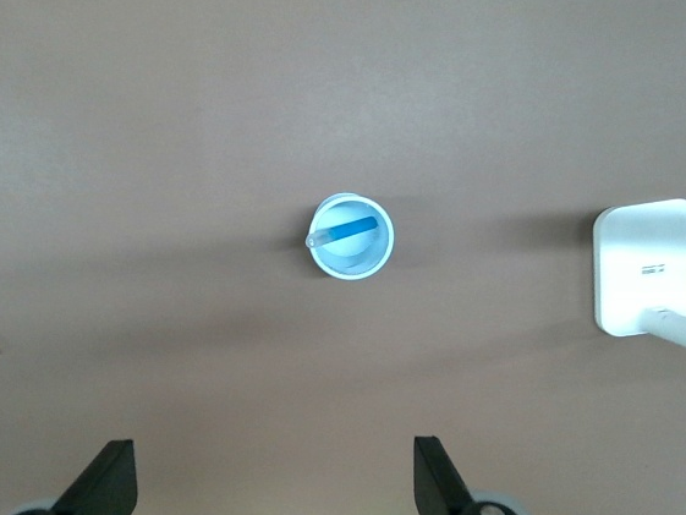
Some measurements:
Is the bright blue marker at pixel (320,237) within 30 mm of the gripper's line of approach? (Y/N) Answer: N.
